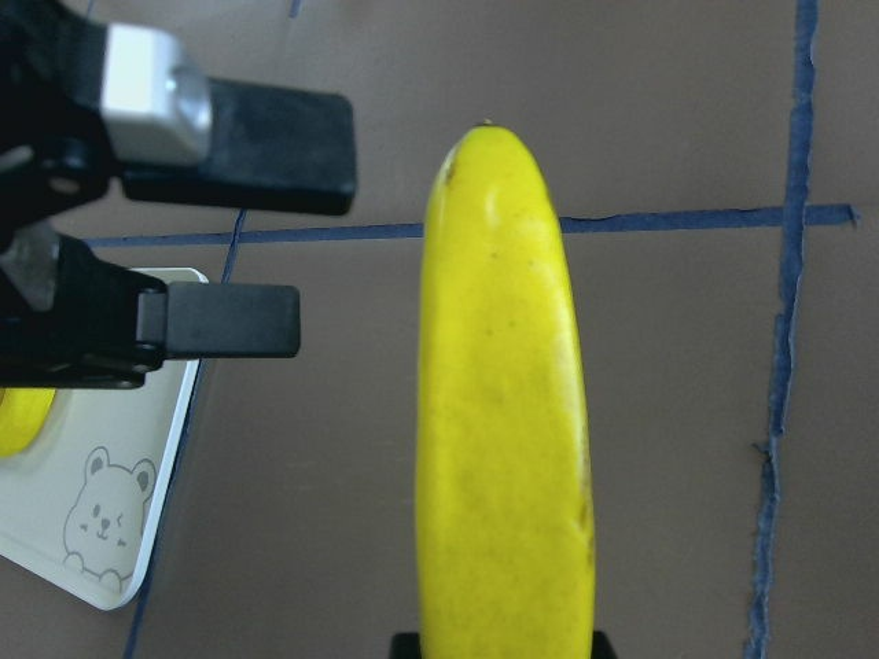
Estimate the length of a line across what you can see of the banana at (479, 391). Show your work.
Physical size ~ 2.9 cm
Endpoints: (419, 391), (584, 391)
Apparent size = 584 - 419 = 165 px
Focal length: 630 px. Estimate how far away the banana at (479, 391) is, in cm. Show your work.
Depth = focal length * physical size / apparent size = 630 * 2.9 / 165 = 11.1 cm
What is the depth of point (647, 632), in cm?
28.8
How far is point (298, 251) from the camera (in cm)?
47.6
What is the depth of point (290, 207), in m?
0.133
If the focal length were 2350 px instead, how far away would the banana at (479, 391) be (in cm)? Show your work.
Depth = focal length * physical size / apparent size = 2350 * 2.9 / 165 = 41.3 cm
